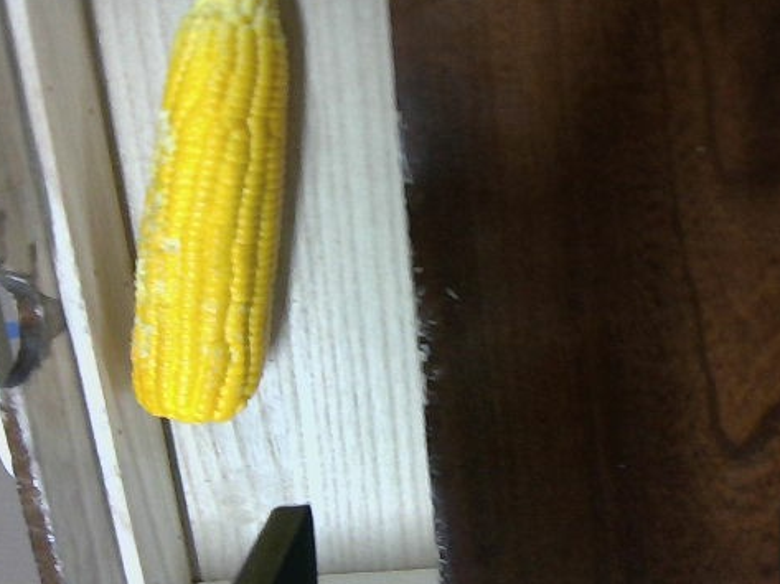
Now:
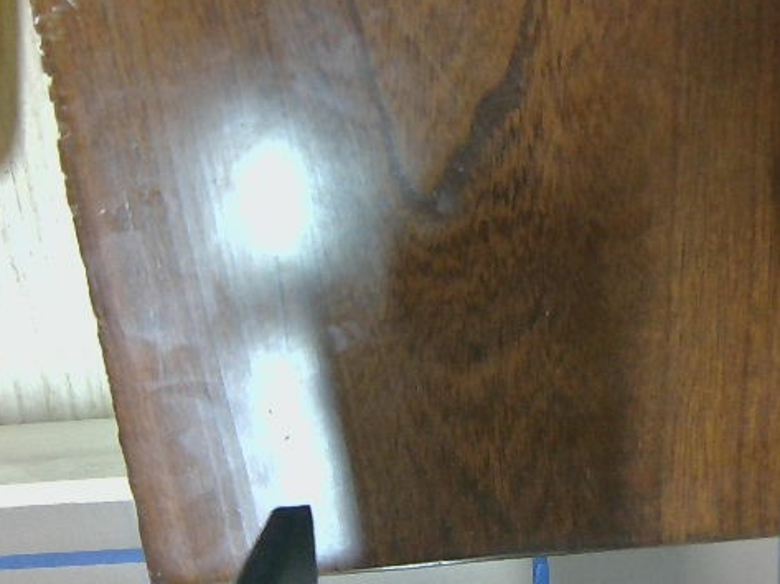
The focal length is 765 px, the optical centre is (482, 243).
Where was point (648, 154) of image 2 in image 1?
out of view
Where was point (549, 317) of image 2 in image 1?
out of view
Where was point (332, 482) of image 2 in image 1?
out of view
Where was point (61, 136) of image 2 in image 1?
[428, 401]
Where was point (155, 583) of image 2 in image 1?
out of view
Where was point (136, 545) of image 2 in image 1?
out of view
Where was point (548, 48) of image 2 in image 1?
out of view
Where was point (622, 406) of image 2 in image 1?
out of view
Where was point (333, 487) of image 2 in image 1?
out of view
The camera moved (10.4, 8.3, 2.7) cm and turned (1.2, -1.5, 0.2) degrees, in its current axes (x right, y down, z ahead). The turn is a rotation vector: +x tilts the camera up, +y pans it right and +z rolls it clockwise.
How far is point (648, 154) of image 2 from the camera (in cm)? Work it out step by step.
Same point in image 1: out of view, so can't triangulate
Estimated depth ~ 21.2 cm
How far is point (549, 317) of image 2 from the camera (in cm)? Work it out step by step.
Same point in image 1: out of view, so can't triangulate
Estimated depth ~ 22.3 cm
